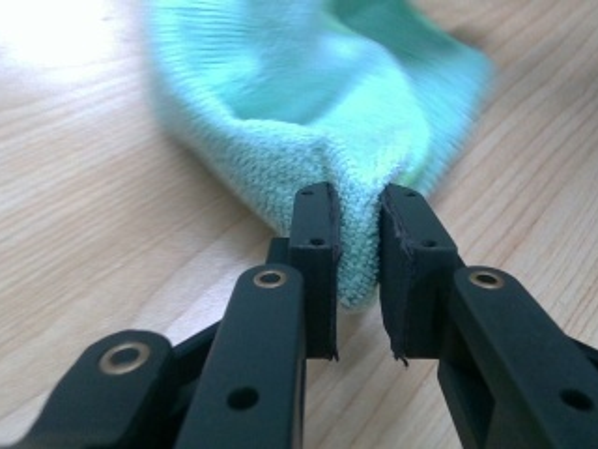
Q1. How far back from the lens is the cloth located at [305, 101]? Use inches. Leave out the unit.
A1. 5.8

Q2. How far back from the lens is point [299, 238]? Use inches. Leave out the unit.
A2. 3.2

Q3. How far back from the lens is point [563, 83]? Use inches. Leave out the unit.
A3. 7.3

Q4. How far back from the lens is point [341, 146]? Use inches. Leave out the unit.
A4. 4.3

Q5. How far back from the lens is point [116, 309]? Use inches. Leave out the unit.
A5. 4.8

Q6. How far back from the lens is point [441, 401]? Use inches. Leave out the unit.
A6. 4.4

